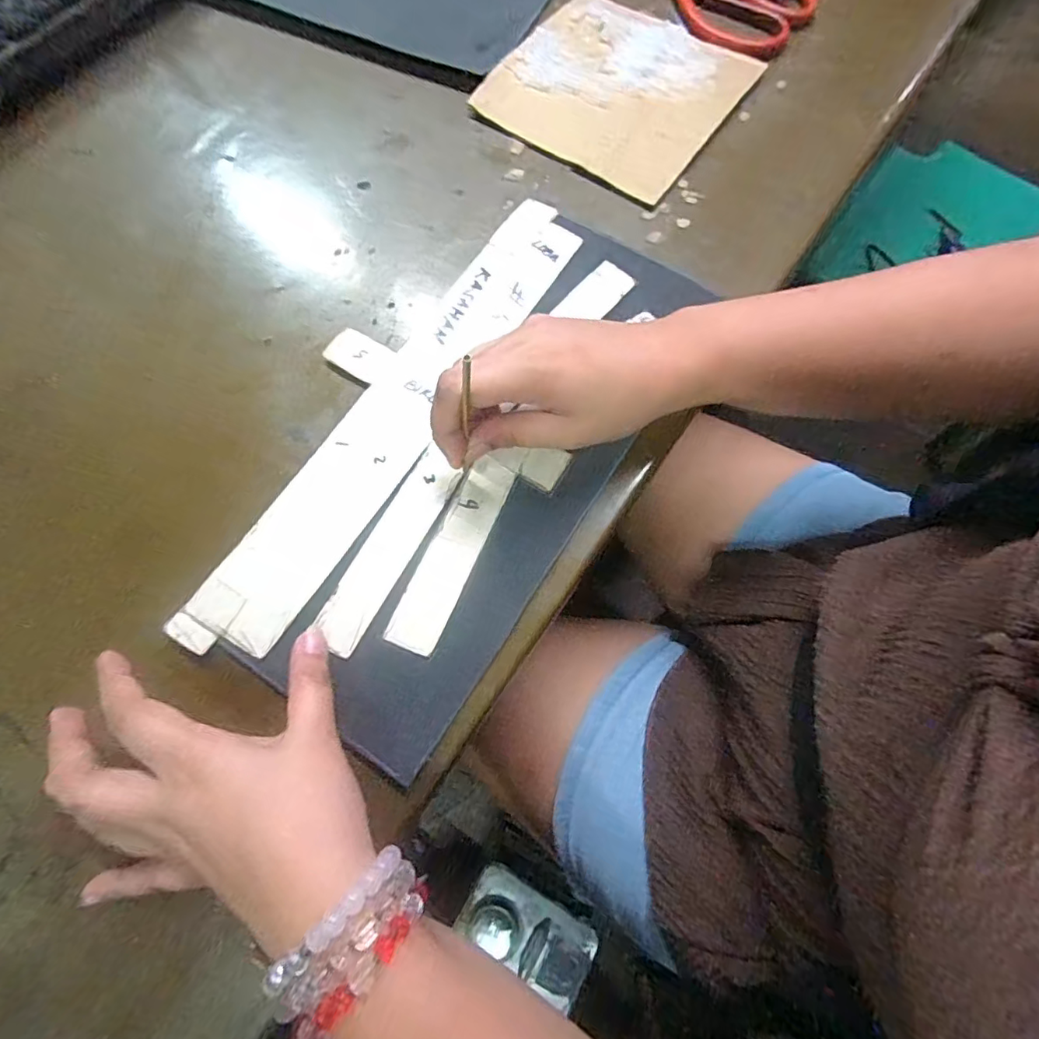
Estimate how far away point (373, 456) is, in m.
0.300
